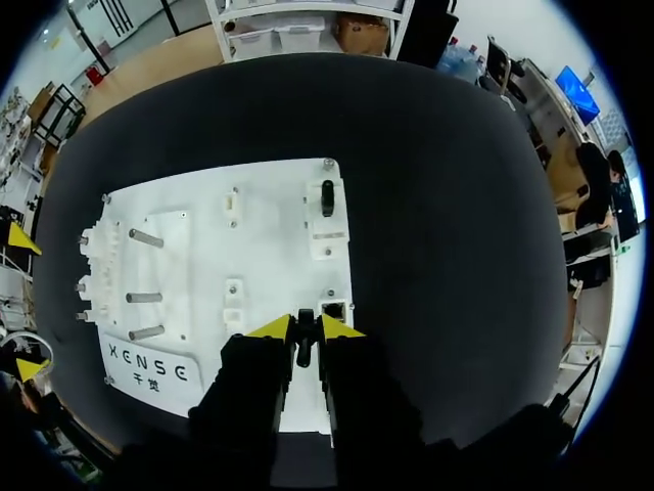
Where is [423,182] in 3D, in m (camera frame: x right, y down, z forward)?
(0.111, -0.058, 0.197)

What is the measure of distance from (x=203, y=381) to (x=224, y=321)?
0.218ft

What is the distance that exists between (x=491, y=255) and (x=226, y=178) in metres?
0.290

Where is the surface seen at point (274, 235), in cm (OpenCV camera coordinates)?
(-3.3, -0.3, 17.6)

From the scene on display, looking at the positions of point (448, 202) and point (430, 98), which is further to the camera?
point (430, 98)

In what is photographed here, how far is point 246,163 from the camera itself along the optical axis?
196 mm

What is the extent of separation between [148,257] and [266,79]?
0.260 meters

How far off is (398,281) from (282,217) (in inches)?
4.44

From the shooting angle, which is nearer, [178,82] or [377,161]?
[377,161]

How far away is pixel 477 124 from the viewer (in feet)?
0.745

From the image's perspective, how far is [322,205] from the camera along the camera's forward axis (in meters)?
0.143

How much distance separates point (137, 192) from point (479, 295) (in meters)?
0.393

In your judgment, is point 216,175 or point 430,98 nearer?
point 216,175

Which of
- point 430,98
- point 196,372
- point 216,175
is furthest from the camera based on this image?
point 430,98

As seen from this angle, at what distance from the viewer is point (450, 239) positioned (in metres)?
0.184

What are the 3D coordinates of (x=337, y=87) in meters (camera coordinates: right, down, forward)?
(0.029, -0.193, 0.226)

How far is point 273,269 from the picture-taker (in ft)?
0.557

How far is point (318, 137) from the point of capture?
0.205 m

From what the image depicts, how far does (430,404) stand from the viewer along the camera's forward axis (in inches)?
5.76

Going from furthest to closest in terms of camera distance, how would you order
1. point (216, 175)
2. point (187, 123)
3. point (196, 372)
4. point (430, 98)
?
point (430, 98), point (187, 123), point (216, 175), point (196, 372)

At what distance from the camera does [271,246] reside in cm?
17.4

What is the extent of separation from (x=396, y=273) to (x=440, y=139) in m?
0.177

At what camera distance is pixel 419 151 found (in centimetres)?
20.6
